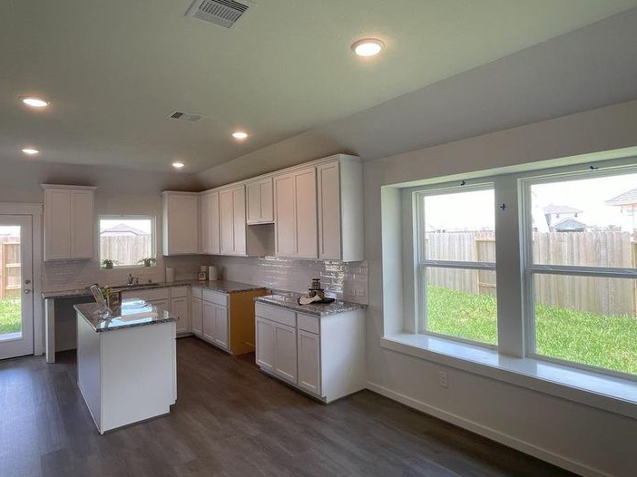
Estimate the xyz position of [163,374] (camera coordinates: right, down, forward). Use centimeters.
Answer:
(-140, 123, 360)

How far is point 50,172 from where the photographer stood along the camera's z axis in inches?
220

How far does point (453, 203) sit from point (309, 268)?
2.01m

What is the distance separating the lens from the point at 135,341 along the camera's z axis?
3449 millimetres

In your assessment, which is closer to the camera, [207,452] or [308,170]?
[207,452]

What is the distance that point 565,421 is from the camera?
2.64 meters

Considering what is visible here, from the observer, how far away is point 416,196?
3983 millimetres

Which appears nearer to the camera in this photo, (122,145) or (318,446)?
(318,446)

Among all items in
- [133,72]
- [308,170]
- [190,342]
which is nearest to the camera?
[133,72]

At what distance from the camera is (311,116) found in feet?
11.4

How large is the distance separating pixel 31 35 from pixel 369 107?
2259 mm

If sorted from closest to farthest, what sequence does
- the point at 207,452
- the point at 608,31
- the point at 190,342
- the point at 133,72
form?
the point at 608,31 → the point at 133,72 → the point at 207,452 → the point at 190,342

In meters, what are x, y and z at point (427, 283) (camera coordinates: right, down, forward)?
(1.11, 0.45, 3.98)

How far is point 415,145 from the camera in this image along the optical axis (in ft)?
11.5

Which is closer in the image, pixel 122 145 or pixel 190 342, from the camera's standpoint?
pixel 122 145

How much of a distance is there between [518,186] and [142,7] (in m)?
2.87

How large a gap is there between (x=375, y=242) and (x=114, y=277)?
4.42 m

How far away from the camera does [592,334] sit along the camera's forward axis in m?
2.87

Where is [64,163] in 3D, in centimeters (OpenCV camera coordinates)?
(-359, -107, 555)

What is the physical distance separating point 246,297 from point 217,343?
0.81m

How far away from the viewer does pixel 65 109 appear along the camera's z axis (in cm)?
319

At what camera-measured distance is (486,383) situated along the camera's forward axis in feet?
10.1

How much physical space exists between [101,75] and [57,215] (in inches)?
150
